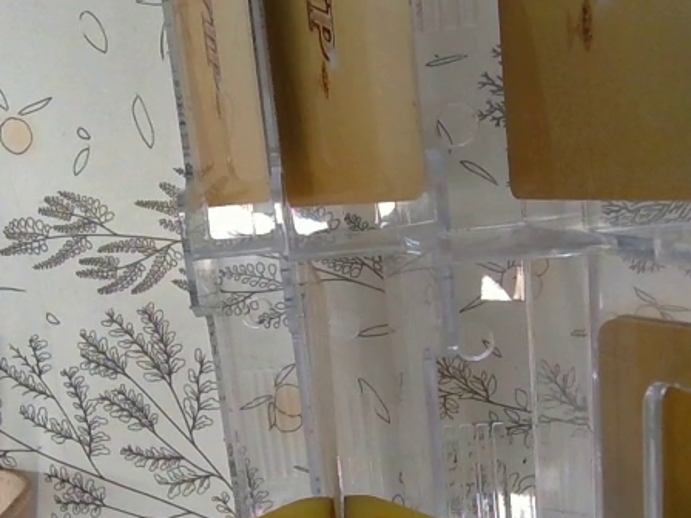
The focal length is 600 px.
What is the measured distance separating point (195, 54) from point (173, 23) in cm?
1.6

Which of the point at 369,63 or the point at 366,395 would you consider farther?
the point at 366,395

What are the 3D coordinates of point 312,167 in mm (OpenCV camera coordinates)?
(-6, -16, 110)

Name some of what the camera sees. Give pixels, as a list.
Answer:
- clear plastic stand (451, 281)
- thin clear partition (323, 389)

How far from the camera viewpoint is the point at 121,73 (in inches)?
5.94

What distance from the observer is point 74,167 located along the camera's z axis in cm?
15.5

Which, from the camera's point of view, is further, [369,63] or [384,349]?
[384,349]

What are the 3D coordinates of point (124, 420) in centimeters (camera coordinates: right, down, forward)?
(-6.1, 4.5, 16.2)

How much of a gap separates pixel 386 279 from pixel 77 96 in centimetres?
9.1

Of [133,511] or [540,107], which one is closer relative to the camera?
[540,107]

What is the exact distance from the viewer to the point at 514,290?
0.459 ft

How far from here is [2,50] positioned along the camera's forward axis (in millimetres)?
153

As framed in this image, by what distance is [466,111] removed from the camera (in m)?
0.144

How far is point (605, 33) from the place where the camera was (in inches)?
2.71

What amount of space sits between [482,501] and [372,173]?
0.334 feet

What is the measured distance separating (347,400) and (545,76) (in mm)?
90

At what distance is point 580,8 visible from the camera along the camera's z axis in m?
0.074

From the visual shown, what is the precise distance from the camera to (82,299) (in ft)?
0.522
